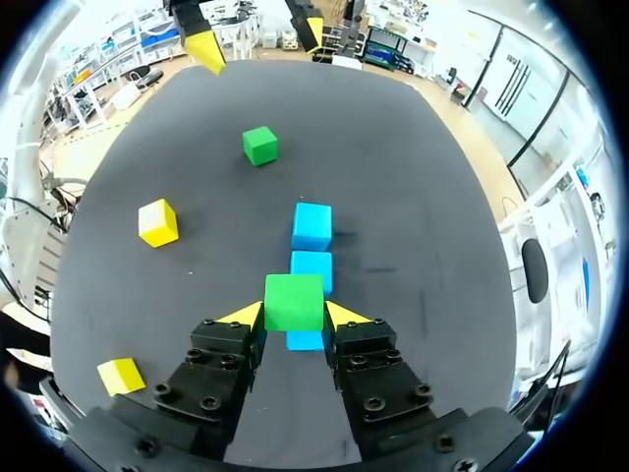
Is the small green cube more than 0.5 inches wide, edge to edge? Answer yes or no.

yes

Which would the camera see as farther away: the small green cube or the blue cubes?

the blue cubes

